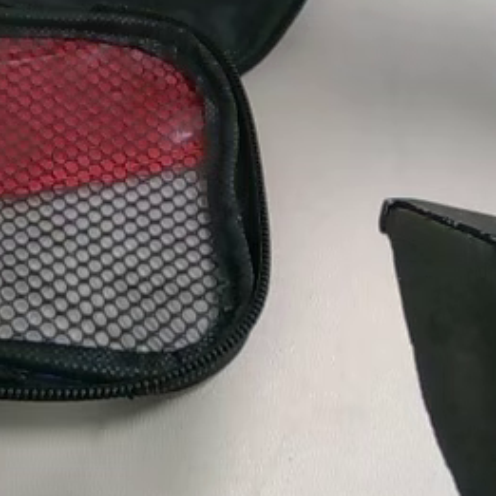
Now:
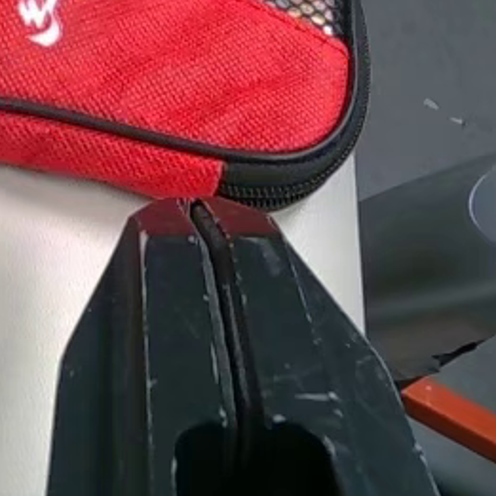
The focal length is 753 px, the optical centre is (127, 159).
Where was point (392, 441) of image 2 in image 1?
on the gripper
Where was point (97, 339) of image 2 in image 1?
on the gripper
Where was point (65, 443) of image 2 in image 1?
on the gripper
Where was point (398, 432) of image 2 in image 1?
on the gripper
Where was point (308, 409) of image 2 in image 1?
on the gripper
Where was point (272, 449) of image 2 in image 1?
on the gripper
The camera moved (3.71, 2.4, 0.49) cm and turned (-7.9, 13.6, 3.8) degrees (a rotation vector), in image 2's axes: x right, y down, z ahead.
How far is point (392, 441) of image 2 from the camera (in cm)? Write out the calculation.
Match in image 1: it moves with the camera, so can't triangulate
Depth by eye ~ 6.1 cm
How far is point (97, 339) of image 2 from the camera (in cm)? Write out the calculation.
Match in image 1: it moves with the camera, so can't triangulate
Depth by eye ~ 7.0 cm
